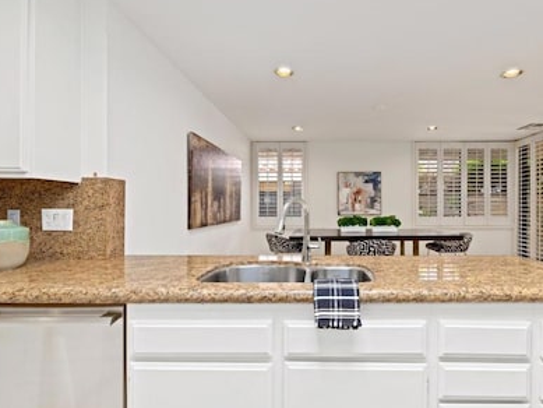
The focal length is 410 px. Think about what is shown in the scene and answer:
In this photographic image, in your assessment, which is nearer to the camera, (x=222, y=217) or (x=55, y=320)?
(x=55, y=320)

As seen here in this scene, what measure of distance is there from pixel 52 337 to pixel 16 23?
4.46ft

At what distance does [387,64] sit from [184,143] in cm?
186

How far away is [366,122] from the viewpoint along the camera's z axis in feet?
18.8

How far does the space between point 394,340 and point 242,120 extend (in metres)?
4.79

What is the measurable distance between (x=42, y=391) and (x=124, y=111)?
161 cm

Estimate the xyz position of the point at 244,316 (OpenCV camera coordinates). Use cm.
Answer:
(-9, 40, 146)

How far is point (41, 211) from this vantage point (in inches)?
90.1

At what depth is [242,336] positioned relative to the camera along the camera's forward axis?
1.46 m

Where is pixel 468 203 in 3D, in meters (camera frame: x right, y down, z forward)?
(3.76, -0.01, 7.35)

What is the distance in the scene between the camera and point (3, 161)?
6.31ft

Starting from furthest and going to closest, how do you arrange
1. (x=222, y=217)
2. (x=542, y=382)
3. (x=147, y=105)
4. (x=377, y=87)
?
(x=222, y=217) → (x=377, y=87) → (x=147, y=105) → (x=542, y=382)

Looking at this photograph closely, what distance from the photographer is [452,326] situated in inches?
53.6

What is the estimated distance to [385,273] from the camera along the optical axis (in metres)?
1.75

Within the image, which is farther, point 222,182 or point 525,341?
point 222,182

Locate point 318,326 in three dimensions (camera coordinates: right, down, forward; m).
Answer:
(0.17, 0.42, 1.38)

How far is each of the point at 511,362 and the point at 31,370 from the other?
5.59 feet

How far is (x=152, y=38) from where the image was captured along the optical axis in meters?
2.94

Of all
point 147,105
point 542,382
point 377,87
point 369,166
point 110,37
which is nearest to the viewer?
point 542,382

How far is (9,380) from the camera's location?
1553 millimetres

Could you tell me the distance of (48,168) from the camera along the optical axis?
2012mm

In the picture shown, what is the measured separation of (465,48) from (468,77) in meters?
0.78

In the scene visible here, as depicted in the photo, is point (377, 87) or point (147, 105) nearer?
point (147, 105)
